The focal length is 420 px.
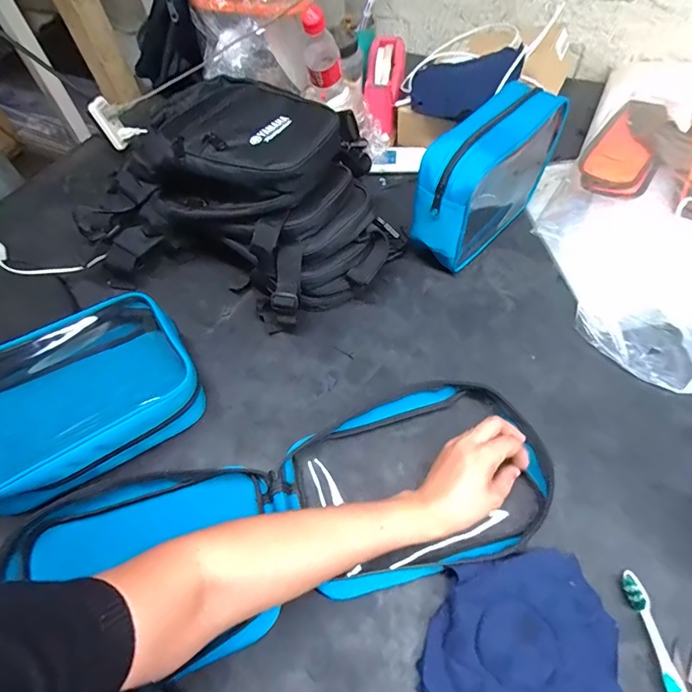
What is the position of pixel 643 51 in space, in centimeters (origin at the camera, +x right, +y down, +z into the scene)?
(58.4, -57.8, 81.7)

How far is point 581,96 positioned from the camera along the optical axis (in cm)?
81.1

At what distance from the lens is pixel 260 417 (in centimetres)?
49.7

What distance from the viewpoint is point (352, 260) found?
1.791ft

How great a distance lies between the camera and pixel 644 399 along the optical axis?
481mm

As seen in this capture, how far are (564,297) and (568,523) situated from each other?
29.0 centimetres

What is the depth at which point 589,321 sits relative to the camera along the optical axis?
0.533 meters

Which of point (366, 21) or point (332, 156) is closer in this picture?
point (332, 156)

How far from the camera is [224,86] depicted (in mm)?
585

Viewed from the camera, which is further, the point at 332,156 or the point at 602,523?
the point at 332,156

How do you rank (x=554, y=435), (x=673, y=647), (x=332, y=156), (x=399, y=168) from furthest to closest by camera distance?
(x=399, y=168) → (x=332, y=156) → (x=554, y=435) → (x=673, y=647)

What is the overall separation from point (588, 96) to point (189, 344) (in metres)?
0.875

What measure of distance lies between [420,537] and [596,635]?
6.74 inches

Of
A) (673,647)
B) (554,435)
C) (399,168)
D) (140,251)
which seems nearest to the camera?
(673,647)

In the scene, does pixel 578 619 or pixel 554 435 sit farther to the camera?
pixel 554 435

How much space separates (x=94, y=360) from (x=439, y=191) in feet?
1.571

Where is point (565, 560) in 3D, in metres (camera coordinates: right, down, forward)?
(0.201, 0.196, 0.381)

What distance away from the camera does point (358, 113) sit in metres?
0.702

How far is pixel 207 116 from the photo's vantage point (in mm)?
541

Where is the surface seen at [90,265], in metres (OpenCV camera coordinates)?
(-0.371, -0.117, 0.604)

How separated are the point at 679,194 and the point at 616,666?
54.7cm

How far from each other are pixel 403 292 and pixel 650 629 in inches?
17.07

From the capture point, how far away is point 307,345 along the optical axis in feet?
1.811
